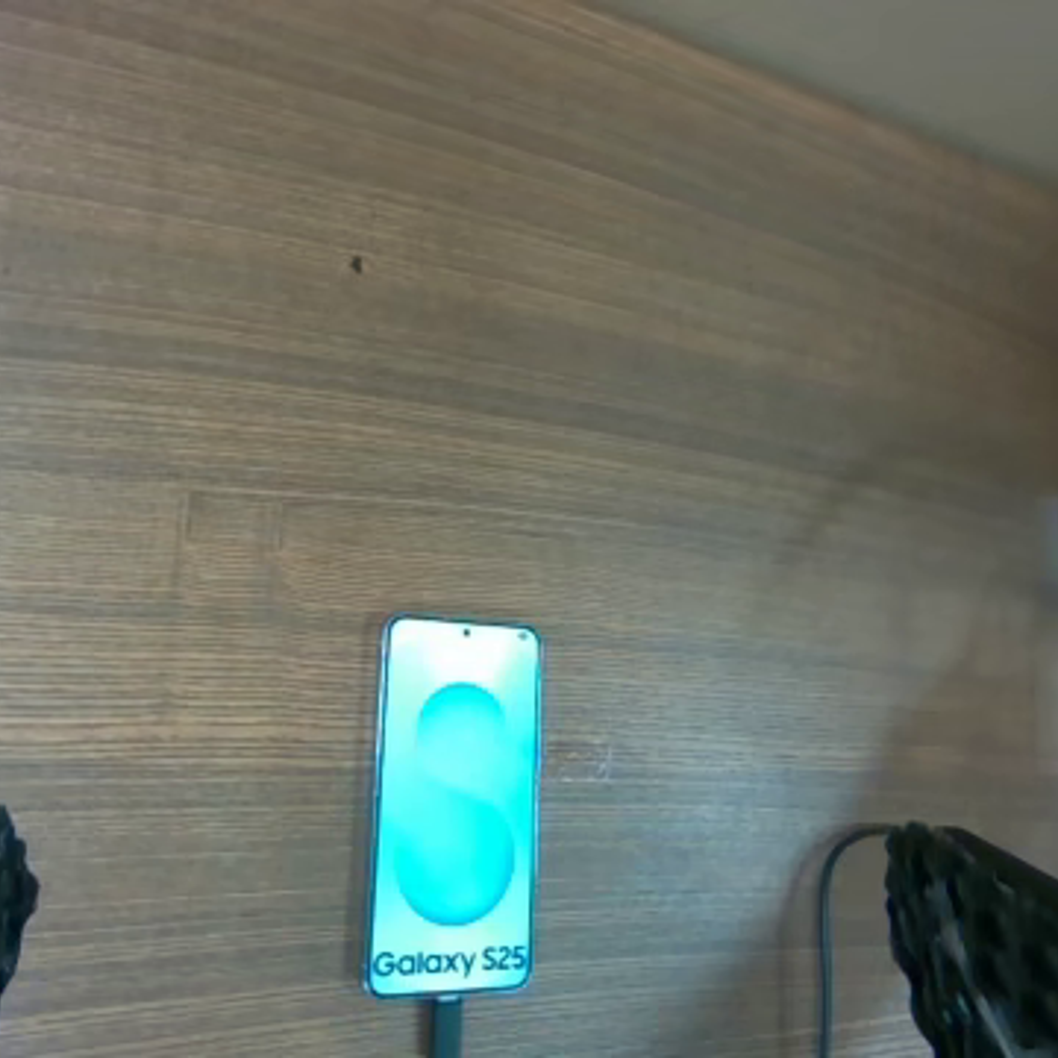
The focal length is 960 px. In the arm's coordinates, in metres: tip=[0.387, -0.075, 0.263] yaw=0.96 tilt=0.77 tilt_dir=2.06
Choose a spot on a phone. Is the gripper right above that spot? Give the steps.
Phone: at (459, 671)
Going straight down, the gripper lands at: (158, 770)
Gap right in the image: about 0.115 m
Gap up in the image: about 0.039 m
Image right, in the arm's axes = (cos(yaw), sin(yaw)) = (cos(0.96), sin(0.96)) = (0.574, 0.819)
Image up, in the arm's axes = (-sin(yaw), cos(yaw)) = (-0.819, 0.574)
Move = gap right * image right + gap up * image up = 0.115 * (0.574, 0.819) + 0.039 * (-0.819, 0.574) = (0.034, 0.117) m
Goal = tip + move = (0.387, -0.075) + (0.034, 0.117) = (0.421, 0.042) m
Length of the move = sqrt(0.034^2 + 0.117^2) = 0.122 m
Lined up (within 0.02 m)? 0.122 >= 0.02, so no
